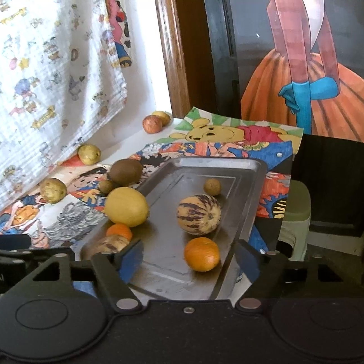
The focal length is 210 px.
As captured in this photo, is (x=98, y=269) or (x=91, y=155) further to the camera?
(x=91, y=155)

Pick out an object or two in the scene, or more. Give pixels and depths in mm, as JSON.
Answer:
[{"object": "speckled tan fruit", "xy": [111, 244], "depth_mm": 206}, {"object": "patterned curtain", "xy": [33, 84], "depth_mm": 344}, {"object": "striped melon", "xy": [198, 214], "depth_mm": 228}, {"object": "kiwi", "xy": [126, 171], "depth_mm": 378}, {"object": "small brown fruit", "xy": [212, 186], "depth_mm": 306}, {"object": "metal tray", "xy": [254, 179], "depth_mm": 330}]

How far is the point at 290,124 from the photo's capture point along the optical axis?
0.760 m

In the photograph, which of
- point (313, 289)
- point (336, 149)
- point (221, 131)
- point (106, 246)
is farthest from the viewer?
point (336, 149)

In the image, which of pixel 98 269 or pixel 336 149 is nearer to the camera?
pixel 98 269

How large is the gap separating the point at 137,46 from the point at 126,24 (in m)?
0.095

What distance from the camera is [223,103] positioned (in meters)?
0.844

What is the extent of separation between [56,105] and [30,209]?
24.7 centimetres

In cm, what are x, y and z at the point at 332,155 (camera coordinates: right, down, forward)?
(64.9, -12.7, 73.3)

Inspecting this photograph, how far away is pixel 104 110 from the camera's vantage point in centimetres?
53.9

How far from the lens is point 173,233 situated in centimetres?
26.6

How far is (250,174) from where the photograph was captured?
1.141 ft

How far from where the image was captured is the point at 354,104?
580 millimetres

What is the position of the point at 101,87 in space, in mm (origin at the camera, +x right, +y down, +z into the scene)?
(-222, -260, 503)

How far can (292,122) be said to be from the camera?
75.3cm

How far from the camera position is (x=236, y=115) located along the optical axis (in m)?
0.849

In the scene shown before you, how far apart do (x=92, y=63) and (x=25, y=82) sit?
0.201 meters

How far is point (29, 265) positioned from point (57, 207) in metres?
0.273
